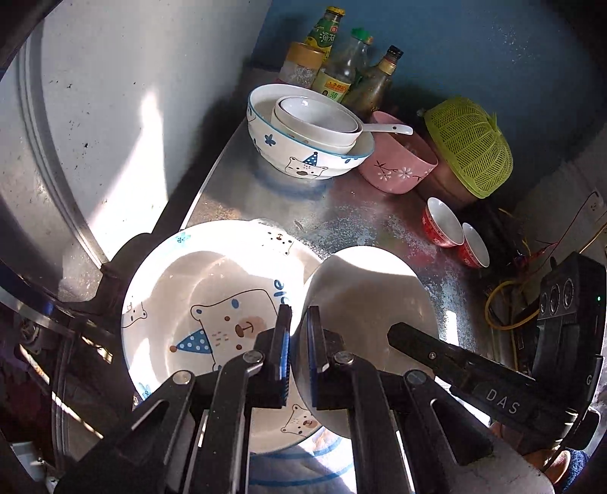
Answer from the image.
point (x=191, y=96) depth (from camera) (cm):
22
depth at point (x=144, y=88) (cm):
13
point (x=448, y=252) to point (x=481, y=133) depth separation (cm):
13
